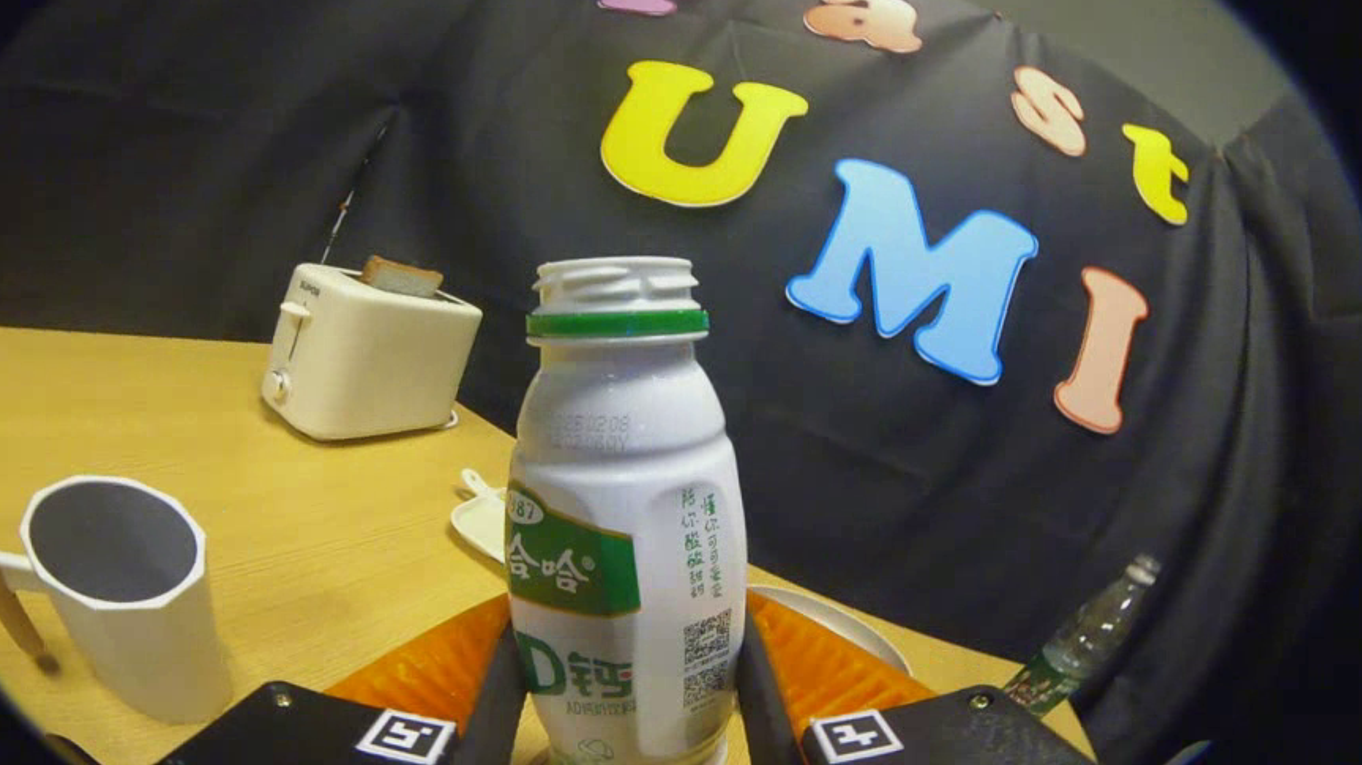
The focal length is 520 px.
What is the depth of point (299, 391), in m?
0.43
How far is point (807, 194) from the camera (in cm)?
71.0
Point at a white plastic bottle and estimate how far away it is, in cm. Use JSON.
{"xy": [622, 473], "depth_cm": 9.4}
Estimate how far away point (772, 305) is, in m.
0.73
